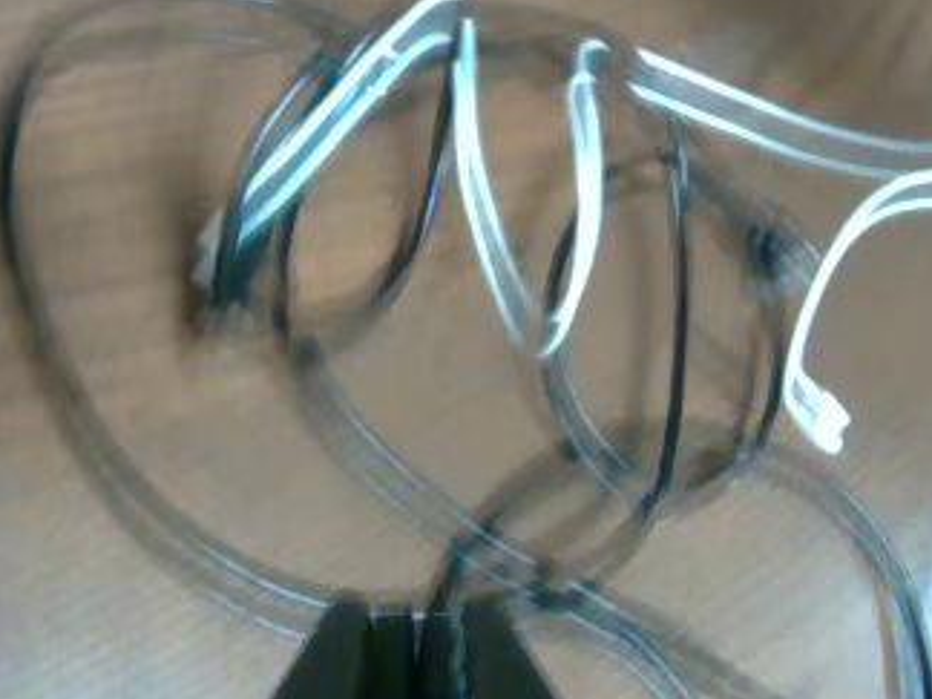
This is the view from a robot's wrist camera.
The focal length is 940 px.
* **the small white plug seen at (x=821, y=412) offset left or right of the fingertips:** 16 centimetres to the right
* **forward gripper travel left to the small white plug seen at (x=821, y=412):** 24 centimetres
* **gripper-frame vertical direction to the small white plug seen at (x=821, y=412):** down
